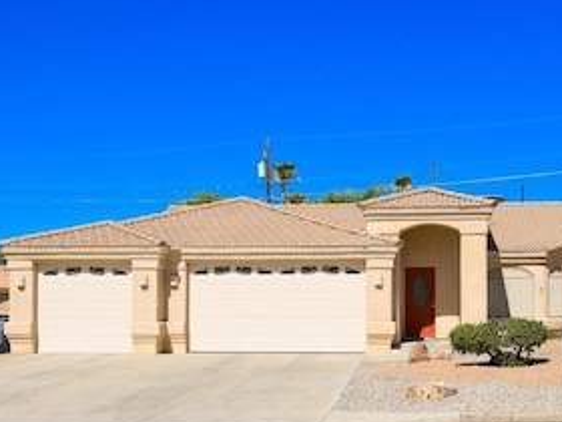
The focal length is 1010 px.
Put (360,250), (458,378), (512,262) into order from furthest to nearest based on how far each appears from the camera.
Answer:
(512,262) → (360,250) → (458,378)

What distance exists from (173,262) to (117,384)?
8638mm

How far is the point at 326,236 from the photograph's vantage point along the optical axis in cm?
2826

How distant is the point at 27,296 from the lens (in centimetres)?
2834

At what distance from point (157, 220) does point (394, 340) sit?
868cm

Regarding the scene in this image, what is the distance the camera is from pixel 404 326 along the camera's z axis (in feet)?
105

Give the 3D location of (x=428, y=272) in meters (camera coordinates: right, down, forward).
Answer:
(4.75, 1.97, 32.17)

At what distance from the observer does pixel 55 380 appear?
21188mm

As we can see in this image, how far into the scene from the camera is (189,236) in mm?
29792

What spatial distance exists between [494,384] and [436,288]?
14155mm

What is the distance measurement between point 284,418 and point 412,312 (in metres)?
18.2

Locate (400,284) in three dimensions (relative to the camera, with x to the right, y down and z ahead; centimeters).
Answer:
(365, 224, 3051)

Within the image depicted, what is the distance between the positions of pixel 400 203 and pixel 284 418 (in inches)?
632

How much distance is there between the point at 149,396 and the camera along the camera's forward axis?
18018mm

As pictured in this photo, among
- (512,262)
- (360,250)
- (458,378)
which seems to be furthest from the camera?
(512,262)

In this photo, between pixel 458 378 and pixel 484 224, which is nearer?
pixel 458 378

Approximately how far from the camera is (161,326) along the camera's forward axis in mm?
27623

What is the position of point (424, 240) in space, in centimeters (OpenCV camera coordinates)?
(462, 94, 3220)

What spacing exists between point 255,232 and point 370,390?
40.3 feet

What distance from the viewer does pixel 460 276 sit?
30639 mm

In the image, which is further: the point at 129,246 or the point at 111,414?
the point at 129,246

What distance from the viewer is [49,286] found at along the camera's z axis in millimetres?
28775

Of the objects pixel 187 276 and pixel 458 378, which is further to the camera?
pixel 187 276
